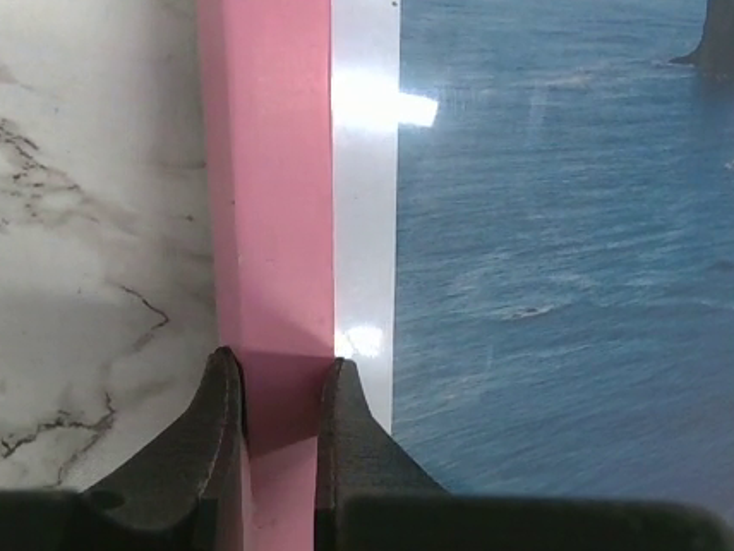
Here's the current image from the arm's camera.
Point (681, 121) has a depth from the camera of 20.4 cm.
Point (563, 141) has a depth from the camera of 18.6 cm.
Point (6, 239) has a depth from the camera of 13.5 cm.
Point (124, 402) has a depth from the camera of 15.7 cm.
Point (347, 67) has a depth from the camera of 14.9 cm.
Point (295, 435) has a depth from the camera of 9.8 cm.
